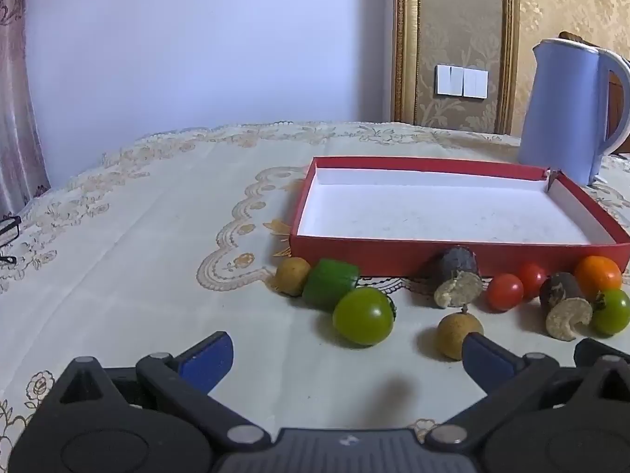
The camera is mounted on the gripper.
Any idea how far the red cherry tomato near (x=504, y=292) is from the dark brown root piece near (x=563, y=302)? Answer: About 0.04 metres
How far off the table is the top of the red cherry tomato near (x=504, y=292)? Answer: About 0.02 metres
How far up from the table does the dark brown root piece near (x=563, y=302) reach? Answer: About 0.03 metres
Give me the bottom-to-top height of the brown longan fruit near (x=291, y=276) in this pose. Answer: About 0.02 metres
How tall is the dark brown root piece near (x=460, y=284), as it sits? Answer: About 0.03 metres
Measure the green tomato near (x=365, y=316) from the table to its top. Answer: About 0.03 metres
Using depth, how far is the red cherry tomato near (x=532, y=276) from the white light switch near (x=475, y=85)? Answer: About 0.89 metres
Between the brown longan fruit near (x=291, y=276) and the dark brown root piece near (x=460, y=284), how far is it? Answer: About 0.11 metres
